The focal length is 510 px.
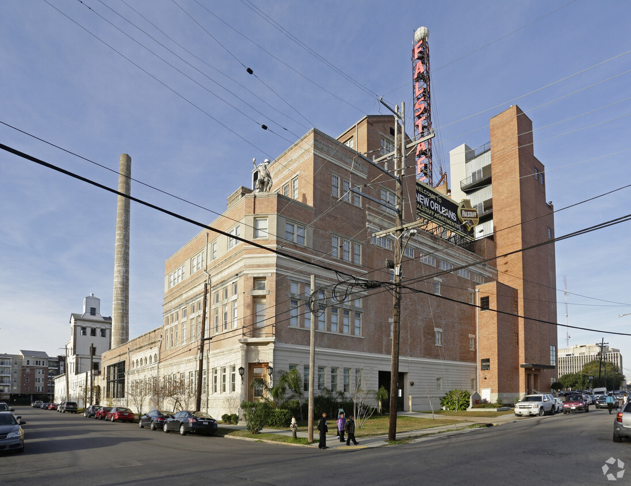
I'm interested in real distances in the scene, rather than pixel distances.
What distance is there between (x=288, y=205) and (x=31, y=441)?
2162 centimetres

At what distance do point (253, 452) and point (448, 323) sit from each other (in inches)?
1525

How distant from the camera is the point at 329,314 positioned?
40.1 m

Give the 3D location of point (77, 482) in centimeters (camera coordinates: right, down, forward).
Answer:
(-628, 634, 1359)

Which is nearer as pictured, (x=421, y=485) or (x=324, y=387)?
(x=421, y=485)

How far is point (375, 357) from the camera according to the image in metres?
43.7

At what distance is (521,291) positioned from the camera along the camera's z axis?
60.6 m

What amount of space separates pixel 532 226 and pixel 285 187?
3527 cm

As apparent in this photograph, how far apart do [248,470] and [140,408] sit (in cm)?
4750

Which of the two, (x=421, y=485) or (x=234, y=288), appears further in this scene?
(x=234, y=288)

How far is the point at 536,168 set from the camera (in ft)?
221

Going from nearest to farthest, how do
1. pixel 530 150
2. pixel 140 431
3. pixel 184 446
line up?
pixel 184 446, pixel 140 431, pixel 530 150

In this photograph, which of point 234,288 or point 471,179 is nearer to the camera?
point 234,288

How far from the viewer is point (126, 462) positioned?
17625 millimetres

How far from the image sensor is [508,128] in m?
65.4

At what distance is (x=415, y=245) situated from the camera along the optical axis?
5153 centimetres

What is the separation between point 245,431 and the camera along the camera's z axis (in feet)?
99.6

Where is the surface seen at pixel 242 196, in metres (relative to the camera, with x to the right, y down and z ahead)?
(-6.16, -3.95, 43.31)

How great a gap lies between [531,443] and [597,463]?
5735 mm

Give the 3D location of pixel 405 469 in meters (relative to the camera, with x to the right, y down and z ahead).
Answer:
(2.66, 6.69, 15.21)

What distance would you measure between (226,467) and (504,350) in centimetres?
4702

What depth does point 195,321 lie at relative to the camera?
4725 centimetres

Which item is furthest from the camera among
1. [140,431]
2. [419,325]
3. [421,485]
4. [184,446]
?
[419,325]
